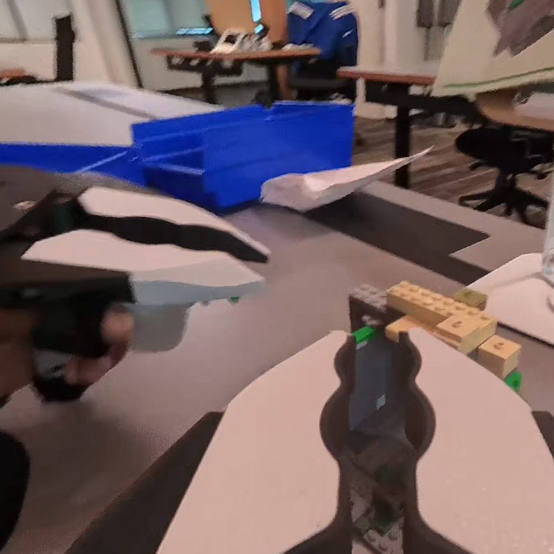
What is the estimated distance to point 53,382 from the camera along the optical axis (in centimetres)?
29.4

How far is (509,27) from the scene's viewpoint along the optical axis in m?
0.380

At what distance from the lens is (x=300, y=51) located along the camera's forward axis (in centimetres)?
356.8

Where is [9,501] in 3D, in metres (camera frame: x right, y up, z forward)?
(-0.144, -0.130, 0.273)

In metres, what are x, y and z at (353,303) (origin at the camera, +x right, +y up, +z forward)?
(0.052, -0.020, 0.288)

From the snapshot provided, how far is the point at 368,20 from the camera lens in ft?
18.041

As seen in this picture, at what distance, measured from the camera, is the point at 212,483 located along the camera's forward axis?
77 mm

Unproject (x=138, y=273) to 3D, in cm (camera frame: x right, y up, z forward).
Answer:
(-5.3, -0.3, 20.9)

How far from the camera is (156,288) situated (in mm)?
213

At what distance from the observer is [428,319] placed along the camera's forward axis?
236 millimetres

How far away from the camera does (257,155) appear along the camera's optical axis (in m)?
0.712

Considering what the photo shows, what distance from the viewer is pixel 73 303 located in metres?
0.226
